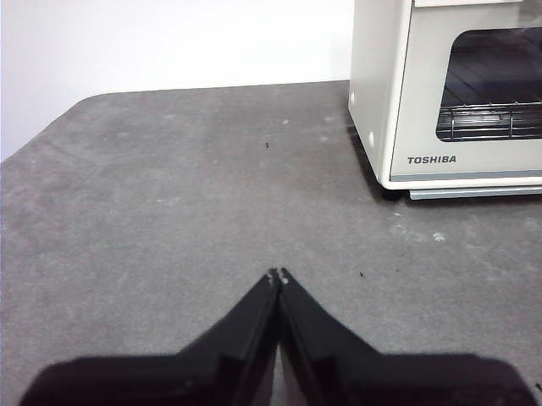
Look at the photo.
hey which is further back, the spot at x=488, y=338 or the spot at x=528, y=145
The spot at x=528, y=145

Estimate how far from the lens the spot at x=24, y=65 is.
70.3 centimeters

What's farther from the viewpoint: the spot at x=36, y=87 or the spot at x=187, y=256?
The spot at x=36, y=87

How do the spot at x=355, y=263 and the spot at x=317, y=380 compare, which is closer to the camera?
The spot at x=317, y=380

Judging from the image, how far is the spot at x=187, y=256 from the spot at x=24, y=65?
61.5 centimeters

